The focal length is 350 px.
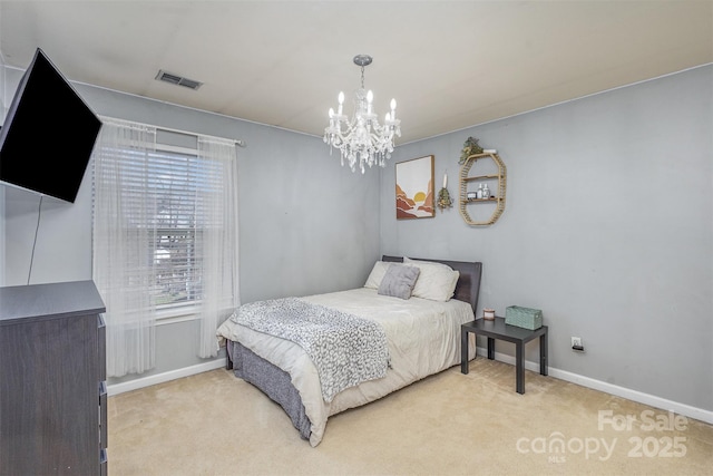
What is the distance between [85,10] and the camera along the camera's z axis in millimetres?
1854

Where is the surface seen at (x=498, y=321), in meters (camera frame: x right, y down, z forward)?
(1.39, 0.82, 3.38)

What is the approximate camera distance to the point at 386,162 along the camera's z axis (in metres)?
4.81

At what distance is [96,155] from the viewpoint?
9.00 ft

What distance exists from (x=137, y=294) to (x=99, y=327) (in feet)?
6.16

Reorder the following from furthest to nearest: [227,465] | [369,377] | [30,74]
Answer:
[369,377] > [227,465] > [30,74]

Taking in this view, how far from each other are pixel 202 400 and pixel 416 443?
5.56 feet

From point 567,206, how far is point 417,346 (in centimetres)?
185

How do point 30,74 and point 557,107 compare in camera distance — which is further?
point 557,107

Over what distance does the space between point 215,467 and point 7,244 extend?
6.99 ft

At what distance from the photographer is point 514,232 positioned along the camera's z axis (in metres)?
3.50

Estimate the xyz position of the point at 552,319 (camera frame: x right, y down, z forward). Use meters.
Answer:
(1.82, 0.76, 3.23)

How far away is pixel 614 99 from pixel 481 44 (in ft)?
4.94

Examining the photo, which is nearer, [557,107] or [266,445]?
[266,445]

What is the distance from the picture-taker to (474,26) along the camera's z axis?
6.52 ft

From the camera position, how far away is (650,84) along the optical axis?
2682mm

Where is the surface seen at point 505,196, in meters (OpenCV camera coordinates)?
(1.52, -0.42, 3.55)

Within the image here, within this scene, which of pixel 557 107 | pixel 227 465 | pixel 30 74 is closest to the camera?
pixel 30 74

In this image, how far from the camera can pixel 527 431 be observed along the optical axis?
230cm

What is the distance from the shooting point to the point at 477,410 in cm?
258

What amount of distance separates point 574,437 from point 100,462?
8.49 ft

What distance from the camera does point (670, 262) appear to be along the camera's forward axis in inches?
102

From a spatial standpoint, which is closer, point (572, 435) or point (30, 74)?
point (30, 74)
